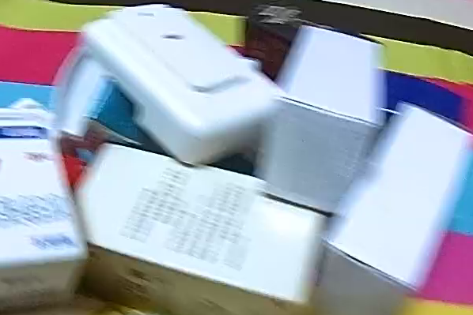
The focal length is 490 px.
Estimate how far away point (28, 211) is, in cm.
15.7
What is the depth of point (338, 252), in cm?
15.3
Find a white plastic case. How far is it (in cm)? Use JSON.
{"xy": [179, 81], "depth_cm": 19.6}
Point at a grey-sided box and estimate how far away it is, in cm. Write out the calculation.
Position in the image: (330, 114)
Endpoints: (277, 107), (378, 136)
Size in the image = √((378 - 277)² + (136 - 107)²) = 105 px
Actual size ≈ 3.6 cm
Depth = focal length × actual size / size in the image = 490 × 3.6 / 105 = 16.8 cm
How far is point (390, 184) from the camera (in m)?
0.17
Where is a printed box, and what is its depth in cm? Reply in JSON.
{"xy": [203, 231], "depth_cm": 17.7}
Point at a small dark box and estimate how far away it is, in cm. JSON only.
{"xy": [270, 35], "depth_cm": 28.4}
